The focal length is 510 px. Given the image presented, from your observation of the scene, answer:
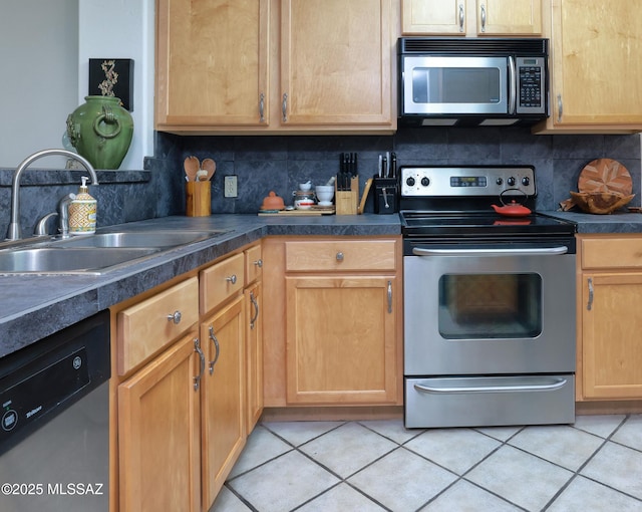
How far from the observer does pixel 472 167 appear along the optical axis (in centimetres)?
257

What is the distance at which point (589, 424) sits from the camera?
2.11 meters

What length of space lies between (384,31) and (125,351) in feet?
6.43

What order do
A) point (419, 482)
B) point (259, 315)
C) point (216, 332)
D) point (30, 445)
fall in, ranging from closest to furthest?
point (30, 445) → point (216, 332) → point (419, 482) → point (259, 315)

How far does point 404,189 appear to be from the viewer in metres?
2.55

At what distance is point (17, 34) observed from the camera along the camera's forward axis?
2.42 m

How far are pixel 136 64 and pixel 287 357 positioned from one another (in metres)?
1.45

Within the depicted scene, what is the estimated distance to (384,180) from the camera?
2.51 m

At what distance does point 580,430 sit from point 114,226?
2.02m

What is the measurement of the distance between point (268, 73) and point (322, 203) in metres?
0.67

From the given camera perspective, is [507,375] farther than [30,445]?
Yes

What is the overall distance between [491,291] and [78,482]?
1672 millimetres

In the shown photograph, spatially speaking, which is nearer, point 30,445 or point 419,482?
point 30,445

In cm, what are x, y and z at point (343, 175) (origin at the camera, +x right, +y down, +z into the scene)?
(11, -40, 253)

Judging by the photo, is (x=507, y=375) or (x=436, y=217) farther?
(x=436, y=217)

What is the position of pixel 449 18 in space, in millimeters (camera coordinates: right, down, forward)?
(582, -1071, 2293)

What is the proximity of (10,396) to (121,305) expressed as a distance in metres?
0.33

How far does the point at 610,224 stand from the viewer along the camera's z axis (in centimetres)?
202

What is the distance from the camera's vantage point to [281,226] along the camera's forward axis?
2016mm

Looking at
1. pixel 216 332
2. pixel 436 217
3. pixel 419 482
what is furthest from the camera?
pixel 436 217

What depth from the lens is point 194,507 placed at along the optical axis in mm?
1268

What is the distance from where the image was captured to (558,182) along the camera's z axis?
2.67 metres

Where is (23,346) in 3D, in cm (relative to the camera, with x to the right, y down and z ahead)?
(-36, 11, 61)
